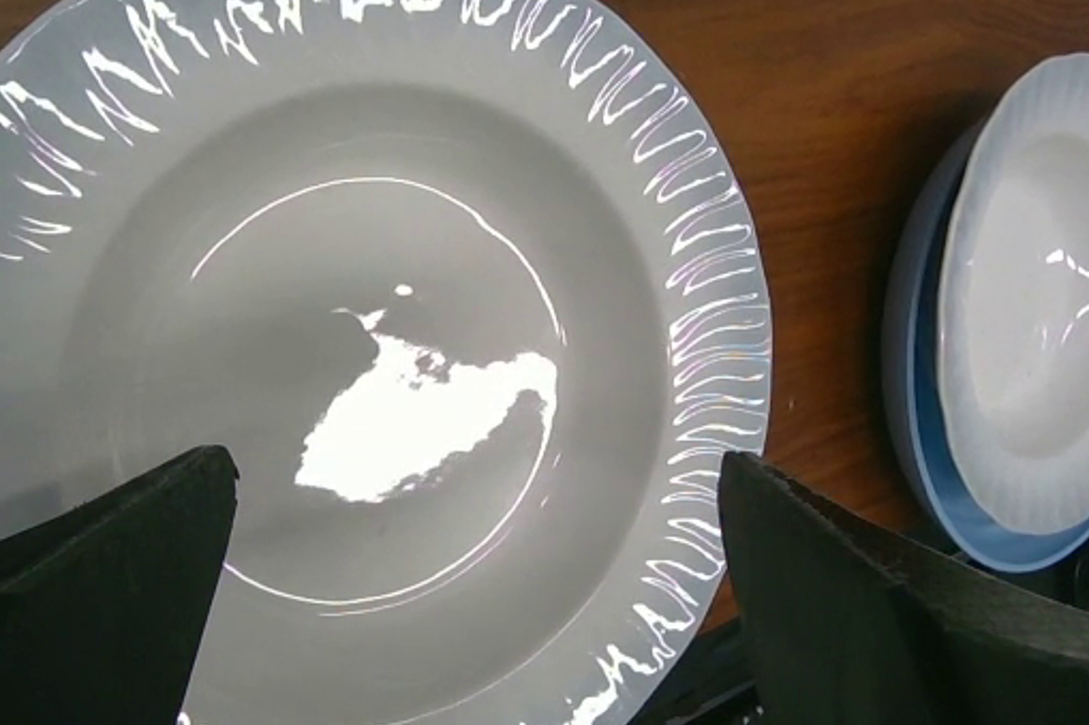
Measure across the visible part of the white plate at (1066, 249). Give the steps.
True size ≈ 18.3 cm
Edge pixels: (1057, 532), (1071, 57)
Size in the image = √((1071 - 1057)² + (532 - 57)²) = 475 px
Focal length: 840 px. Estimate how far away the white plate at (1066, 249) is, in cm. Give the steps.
Depth = focal length × true size / size in the image = 840 × 18.3 / 475 = 32.4 cm
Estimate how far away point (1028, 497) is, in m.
0.320
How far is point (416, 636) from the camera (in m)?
0.209
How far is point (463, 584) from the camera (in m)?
0.220
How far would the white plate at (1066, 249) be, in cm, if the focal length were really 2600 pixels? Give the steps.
Depth = focal length × true size / size in the image = 2600 × 18.3 / 475 = 100.2 cm
